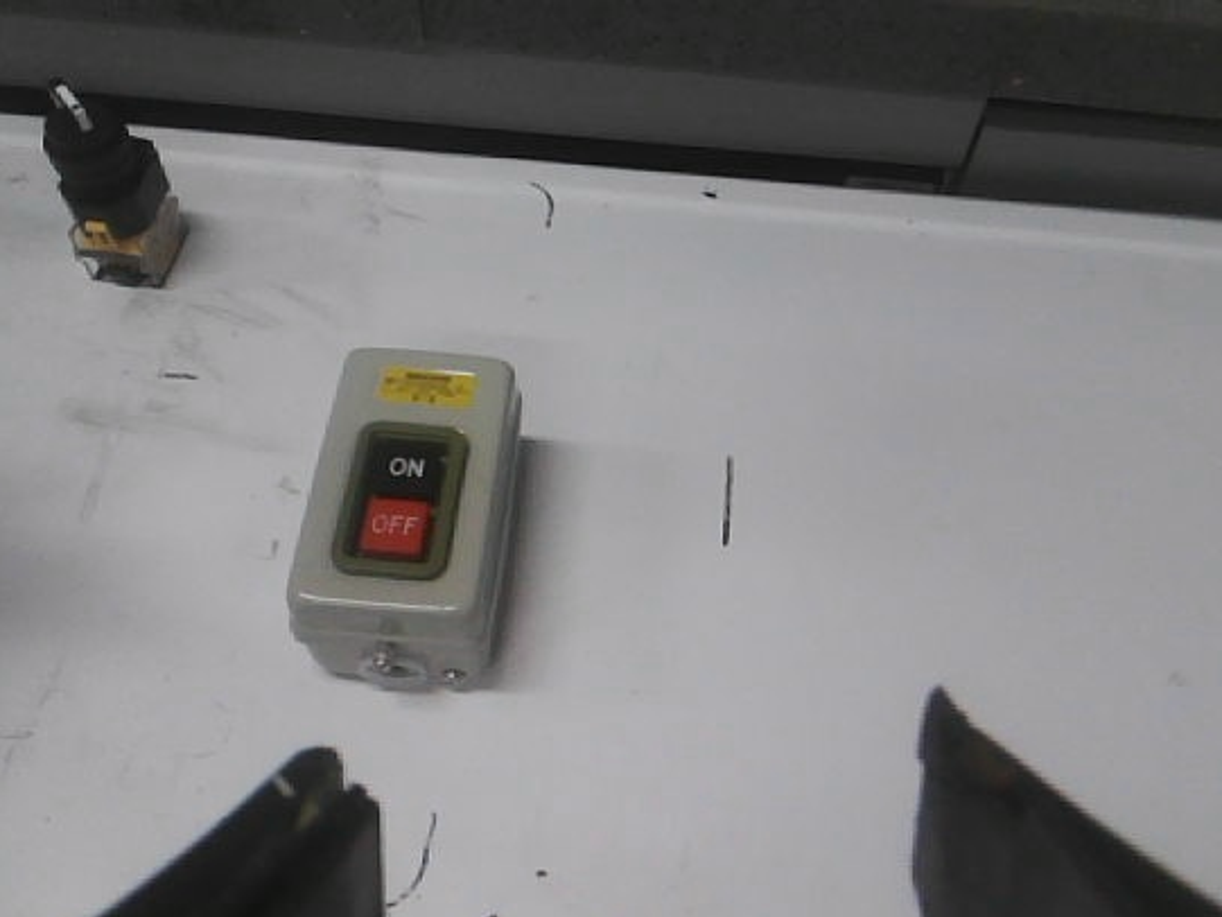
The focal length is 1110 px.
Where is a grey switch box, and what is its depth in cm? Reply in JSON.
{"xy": [396, 574], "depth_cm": 31.3}
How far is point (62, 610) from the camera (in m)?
0.36
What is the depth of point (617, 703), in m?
0.35
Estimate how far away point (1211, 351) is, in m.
0.44
